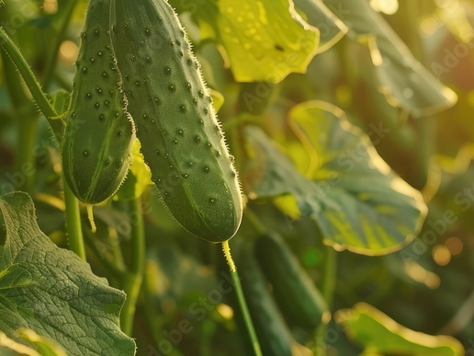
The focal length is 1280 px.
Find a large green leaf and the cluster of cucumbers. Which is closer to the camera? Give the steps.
Large green leaf: pixel (337, 182), depth ≈ 87.4 cm
Cluster of cucumbers: pixel (147, 110), depth ≈ 53.6 cm
Compare the depths: 53.6 < 87.4
Closer to the camera: cluster of cucumbers
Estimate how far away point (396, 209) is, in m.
0.841
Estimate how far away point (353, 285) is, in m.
1.136
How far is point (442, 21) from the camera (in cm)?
121.9
